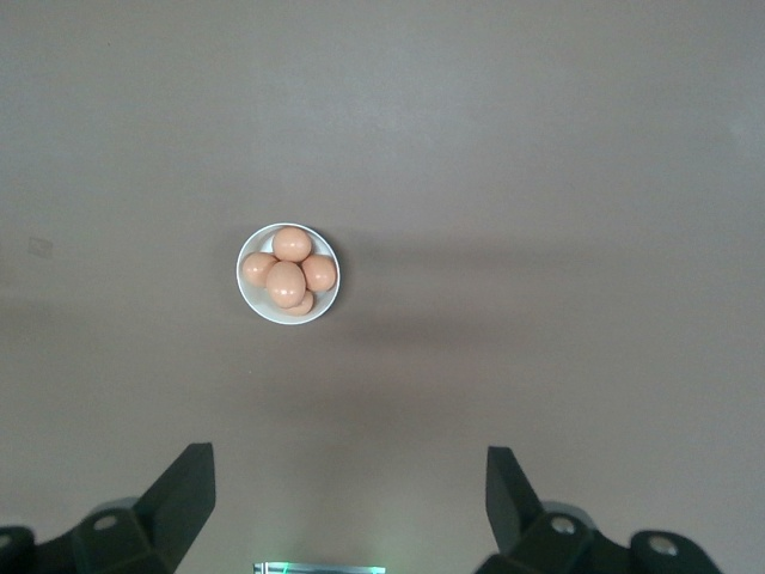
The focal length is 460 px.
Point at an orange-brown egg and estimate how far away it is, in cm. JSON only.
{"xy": [285, 281], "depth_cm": 51.1}
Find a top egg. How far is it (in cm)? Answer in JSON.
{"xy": [291, 239], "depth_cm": 51.8}
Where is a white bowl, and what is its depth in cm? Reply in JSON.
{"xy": [256, 295], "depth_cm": 54.7}
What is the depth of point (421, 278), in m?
0.57
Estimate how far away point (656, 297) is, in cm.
56.9
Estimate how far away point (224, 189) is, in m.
0.55
